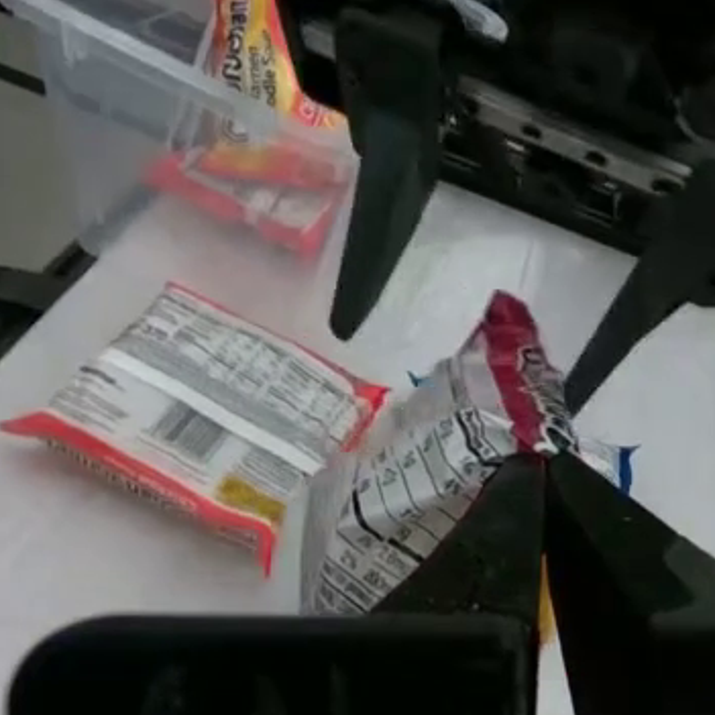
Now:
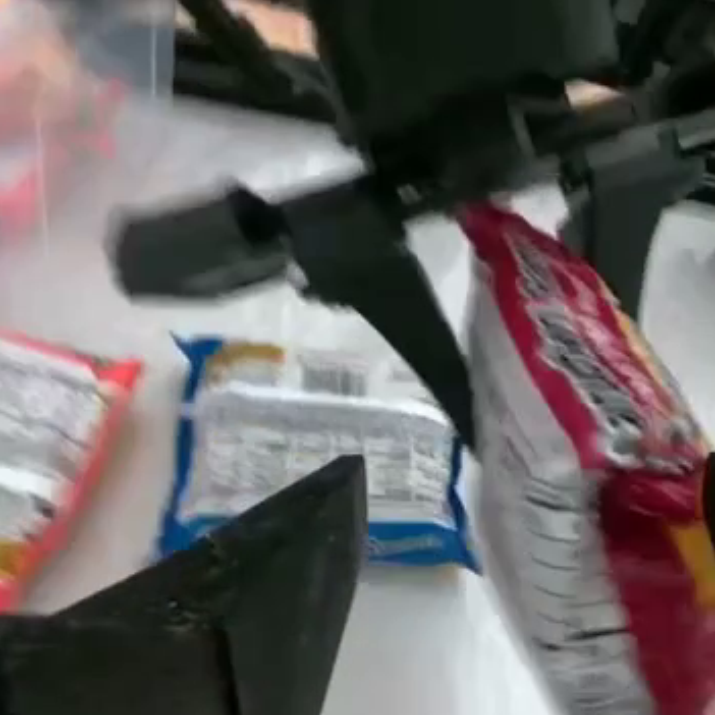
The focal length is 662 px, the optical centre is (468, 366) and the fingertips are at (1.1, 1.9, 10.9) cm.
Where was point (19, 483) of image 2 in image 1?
[295, 460]
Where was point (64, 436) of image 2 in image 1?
[327, 432]
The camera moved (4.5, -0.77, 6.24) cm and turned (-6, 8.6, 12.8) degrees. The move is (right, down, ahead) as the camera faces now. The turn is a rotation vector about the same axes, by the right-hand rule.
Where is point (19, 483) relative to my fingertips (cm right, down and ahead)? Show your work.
In image 1: (295, 460)
Lens distortion: small
Corrected for the turn = (295, 460) rotated by (6, -8.6, -12.8) degrees = (206, 442)
Disparity in x = 206 - 19 = 187 px
Pixels from centre = 206 - 468 = -262 px
Depth = (focal length × move right - pixels from centre × move ahead) / disparity = (662 × 4.5 - (-262) × 6.24) / 187 = (2979 - (-1634.88)) / 187 = 4613.88 / 187 = 24.7 cm
Right of the camera ≈ -17.0 cm
Down from the camera ≈ 4.4 cm
From the fingertips = (right, down, depth) - fingertips = (-17.0, 4.4, 24.7) - (1.1, 1.9, 10.9) = (-18.1, 2.5, 13.8) cm
Between the fingers? no
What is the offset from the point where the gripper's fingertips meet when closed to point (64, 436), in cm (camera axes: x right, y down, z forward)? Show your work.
In image 1: (327, 432)
Lens distortion: small
Corrected for the turn = (327, 432) rotated by (6, -8.6, -12.8) degrees = (232, 406)
Disparity in x = 232 - 64 = 168 px
Pixels from centre = 232 - 468 = -236 px
Depth = (focal length × move right - pixels from centre × move ahead) / disparity = (662 × 4.5 - (-236) × 6.24) / 168 = (2979 - (-1472.64)) / 168 = 4451.64 / 168 = 26.5 cm
Right of the camera ≈ -16.4 cm
Down from the camera ≈ 2.8 cm
From the fingertips = (right, down, depth) - fingertips = (-16.4, 2.8, 26.5) - (1.1, 1.9, 10.9) = (-17.5, 0.9, 15.6) cm
Between the fingers? no
